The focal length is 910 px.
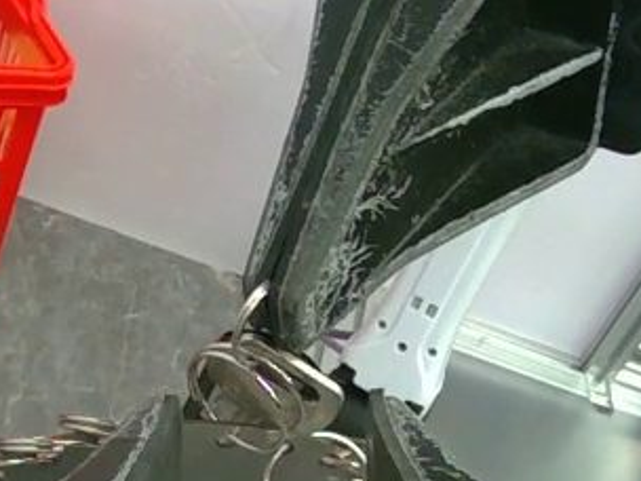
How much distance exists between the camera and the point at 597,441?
2.777ft

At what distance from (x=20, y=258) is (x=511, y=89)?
69.2 centimetres

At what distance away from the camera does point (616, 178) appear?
32.58 inches

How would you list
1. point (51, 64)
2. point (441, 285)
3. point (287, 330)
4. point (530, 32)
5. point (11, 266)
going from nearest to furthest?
point (287, 330) → point (530, 32) → point (441, 285) → point (51, 64) → point (11, 266)

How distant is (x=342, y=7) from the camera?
0.153 m

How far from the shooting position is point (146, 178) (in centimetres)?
89.5

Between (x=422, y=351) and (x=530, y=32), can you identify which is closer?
(x=530, y=32)

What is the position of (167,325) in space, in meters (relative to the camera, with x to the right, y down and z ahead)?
(-0.133, 0.075, 0.786)

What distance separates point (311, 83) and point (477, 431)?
696 millimetres

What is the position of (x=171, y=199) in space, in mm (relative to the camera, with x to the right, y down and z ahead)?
(-147, -40, 902)

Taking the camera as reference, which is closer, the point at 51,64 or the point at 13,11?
the point at 51,64

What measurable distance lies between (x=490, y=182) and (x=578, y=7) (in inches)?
1.43

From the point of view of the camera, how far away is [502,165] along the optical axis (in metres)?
0.186

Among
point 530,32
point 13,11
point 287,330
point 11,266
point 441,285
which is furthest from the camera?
point 11,266

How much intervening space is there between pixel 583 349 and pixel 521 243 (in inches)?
5.52

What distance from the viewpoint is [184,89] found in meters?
0.845

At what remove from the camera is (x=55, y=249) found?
0.818 meters

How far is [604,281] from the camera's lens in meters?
0.884

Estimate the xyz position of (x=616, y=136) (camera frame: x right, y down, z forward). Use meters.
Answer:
(0.060, -0.021, 0.188)

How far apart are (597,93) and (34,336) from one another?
621mm

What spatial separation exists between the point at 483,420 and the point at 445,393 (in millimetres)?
42

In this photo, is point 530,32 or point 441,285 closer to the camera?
point 530,32

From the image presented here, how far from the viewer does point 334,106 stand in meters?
0.152
